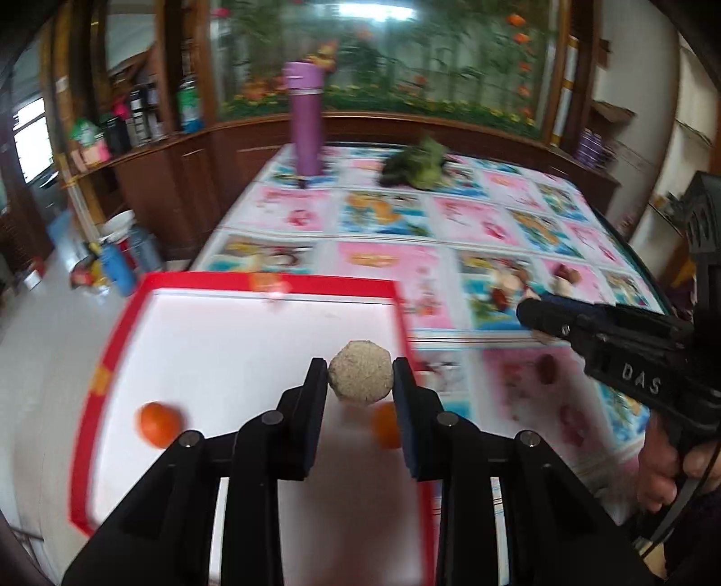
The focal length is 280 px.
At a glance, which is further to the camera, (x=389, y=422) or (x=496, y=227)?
(x=496, y=227)

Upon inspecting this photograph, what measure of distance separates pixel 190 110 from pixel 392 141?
3.288 ft

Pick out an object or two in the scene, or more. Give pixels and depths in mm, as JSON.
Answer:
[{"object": "red-rimmed shallow tray", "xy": [271, 286], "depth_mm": 237}]

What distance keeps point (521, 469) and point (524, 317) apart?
0.114m

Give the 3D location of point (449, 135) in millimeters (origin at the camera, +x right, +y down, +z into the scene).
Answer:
(441, -771, 1107)

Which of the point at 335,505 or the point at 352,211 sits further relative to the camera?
the point at 352,211

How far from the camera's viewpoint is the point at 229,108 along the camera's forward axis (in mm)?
1032

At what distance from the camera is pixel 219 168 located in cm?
120.5

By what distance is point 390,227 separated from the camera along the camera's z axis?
0.363 meters

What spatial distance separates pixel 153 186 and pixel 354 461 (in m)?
1.554

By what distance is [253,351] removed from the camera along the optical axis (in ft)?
0.707

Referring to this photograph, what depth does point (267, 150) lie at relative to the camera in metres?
1.155

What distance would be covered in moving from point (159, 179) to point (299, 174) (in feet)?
3.663

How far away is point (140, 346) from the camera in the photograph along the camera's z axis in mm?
199

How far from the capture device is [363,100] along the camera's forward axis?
3.525 ft

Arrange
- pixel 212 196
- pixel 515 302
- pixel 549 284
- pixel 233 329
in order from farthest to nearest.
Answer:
1. pixel 212 196
2. pixel 549 284
3. pixel 515 302
4. pixel 233 329

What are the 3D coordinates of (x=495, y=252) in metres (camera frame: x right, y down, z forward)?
(0.185, -0.060, 0.337)

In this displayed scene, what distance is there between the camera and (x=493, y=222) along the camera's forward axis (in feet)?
1.294
